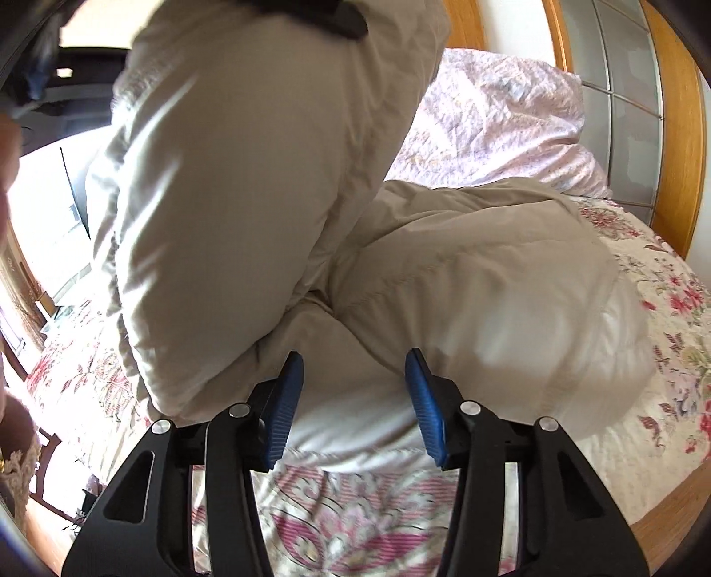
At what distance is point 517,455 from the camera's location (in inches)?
2.31

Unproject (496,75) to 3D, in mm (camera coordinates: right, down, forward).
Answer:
(270, -406, 347)

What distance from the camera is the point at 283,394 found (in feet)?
0.286

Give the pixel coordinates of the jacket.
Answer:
(467, 284)

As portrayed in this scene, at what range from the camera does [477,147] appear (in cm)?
39.2

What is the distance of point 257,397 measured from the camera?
83 mm

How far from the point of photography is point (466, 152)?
0.401 m

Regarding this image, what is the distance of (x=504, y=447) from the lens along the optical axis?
0.182 ft

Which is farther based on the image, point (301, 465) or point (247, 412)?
point (301, 465)

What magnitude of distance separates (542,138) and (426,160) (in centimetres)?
23.5

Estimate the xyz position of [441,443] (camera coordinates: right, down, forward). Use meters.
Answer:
(0.025, 0.045, 0.067)

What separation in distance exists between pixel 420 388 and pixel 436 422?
20mm

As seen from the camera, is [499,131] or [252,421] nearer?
[252,421]

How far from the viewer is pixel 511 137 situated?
37.0 cm

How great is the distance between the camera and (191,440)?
0.063 meters

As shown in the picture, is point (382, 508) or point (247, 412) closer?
point (247, 412)

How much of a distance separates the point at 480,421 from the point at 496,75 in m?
0.576

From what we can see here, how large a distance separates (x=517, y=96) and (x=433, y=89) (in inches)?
6.67
